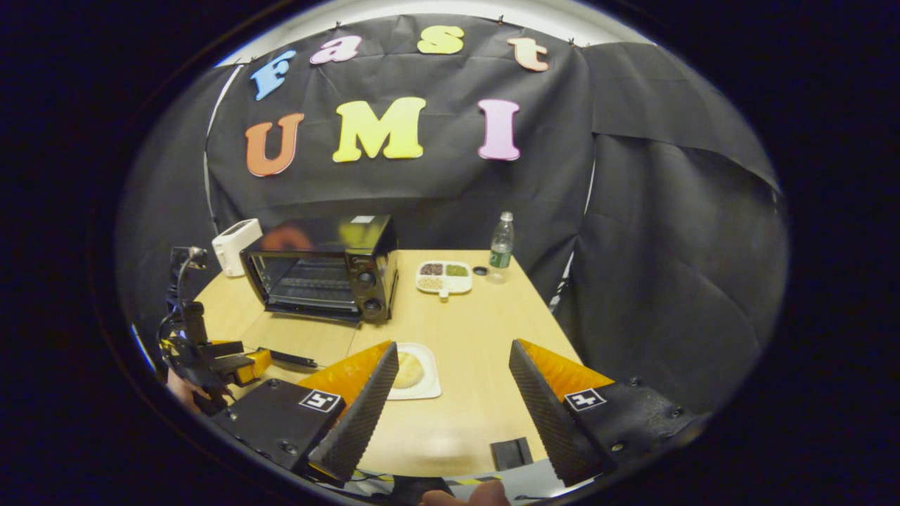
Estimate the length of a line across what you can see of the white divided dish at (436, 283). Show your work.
True span ≈ 15.5 cm
Opposite edges: (415, 278), (472, 281)
Span in the image = √((472 − 415)² + (281 − 278)²) = 57 px
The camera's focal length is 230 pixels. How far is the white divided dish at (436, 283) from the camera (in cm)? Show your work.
Depth = focal length × true span ÷ span in the image = 230 × 15.5 ÷ 57 = 62.5 cm
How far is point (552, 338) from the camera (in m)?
0.435
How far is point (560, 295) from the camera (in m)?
1.046
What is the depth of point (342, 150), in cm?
68.3
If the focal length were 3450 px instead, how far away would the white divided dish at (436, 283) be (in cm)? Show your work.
Depth = focal length × true span ÷ span in the image = 3450 × 15.5 ÷ 57 = 938.2 cm
